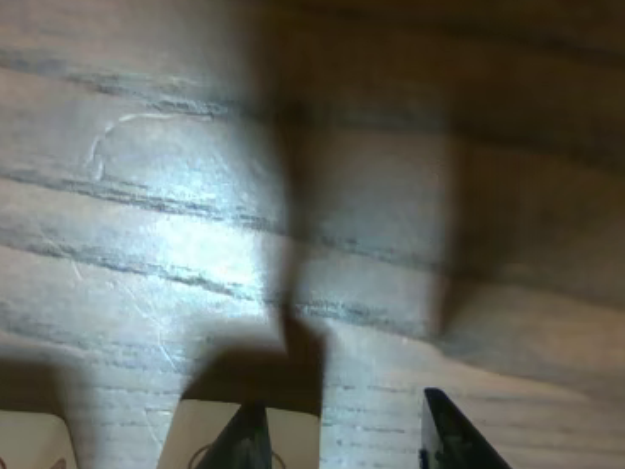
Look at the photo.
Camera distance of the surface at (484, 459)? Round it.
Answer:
3 inches
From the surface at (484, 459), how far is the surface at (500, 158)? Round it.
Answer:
2 inches
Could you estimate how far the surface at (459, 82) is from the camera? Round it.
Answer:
3 inches
